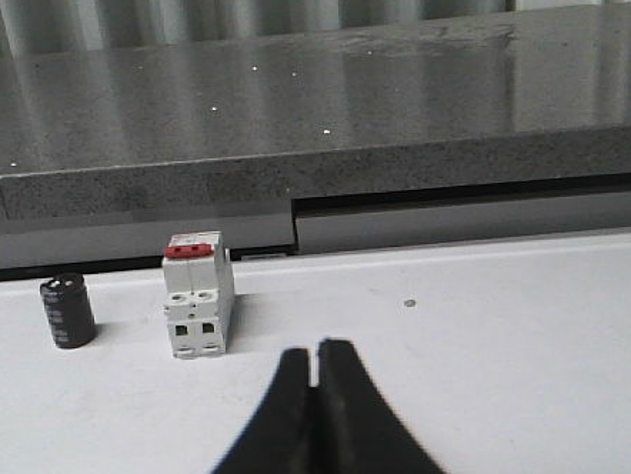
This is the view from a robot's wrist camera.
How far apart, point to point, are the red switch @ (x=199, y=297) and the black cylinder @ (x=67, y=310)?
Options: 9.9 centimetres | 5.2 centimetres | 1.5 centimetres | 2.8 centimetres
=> 9.9 centimetres
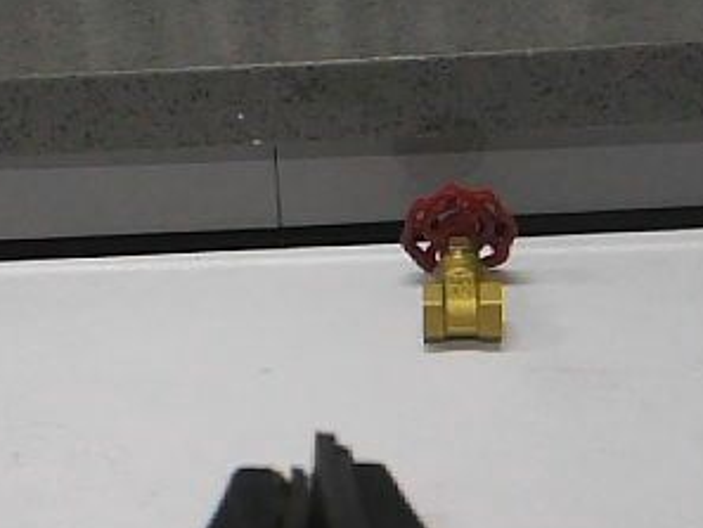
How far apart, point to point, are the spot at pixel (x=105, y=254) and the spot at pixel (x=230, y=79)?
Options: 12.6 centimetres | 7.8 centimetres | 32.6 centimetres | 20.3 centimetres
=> 12.6 centimetres
